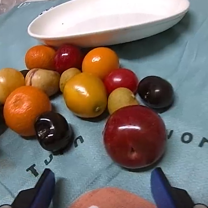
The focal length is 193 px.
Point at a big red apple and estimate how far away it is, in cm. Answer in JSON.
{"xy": [135, 135], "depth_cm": 11.2}
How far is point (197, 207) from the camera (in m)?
0.074
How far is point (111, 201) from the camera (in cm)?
11.7
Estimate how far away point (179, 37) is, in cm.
21.7
